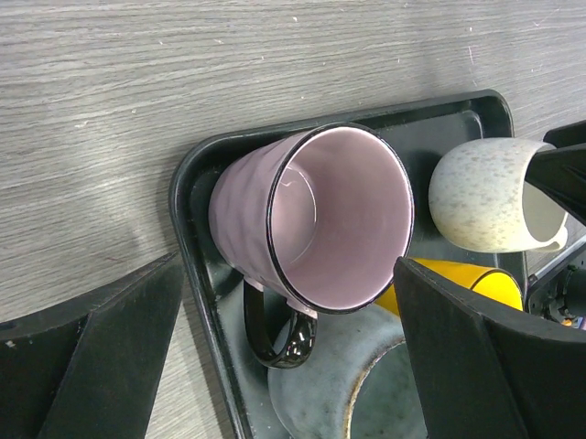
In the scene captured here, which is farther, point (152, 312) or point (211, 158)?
point (211, 158)

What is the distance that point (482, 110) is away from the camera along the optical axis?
1.157 feet

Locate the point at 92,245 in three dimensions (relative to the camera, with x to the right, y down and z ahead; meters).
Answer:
(-0.106, 0.013, 0.187)

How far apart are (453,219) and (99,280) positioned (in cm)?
25.6

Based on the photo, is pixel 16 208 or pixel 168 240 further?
pixel 168 240

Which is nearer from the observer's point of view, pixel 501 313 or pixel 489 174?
pixel 501 313

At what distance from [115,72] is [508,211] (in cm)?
26.8

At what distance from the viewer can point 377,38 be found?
0.28 metres

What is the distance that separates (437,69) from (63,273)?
1.088 feet

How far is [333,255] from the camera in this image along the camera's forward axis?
8.76 inches

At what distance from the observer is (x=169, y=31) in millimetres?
202

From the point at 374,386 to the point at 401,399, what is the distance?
2.0 cm

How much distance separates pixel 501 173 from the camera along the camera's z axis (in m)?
0.26

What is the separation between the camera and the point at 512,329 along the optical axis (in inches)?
2.85

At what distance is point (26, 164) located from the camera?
17.0 centimetres

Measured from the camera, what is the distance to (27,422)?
0.07m

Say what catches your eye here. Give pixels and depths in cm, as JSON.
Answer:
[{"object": "purple cup", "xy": [339, 215], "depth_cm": 23.1}]

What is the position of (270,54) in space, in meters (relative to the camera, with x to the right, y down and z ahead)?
(-0.015, -0.111, 0.236)
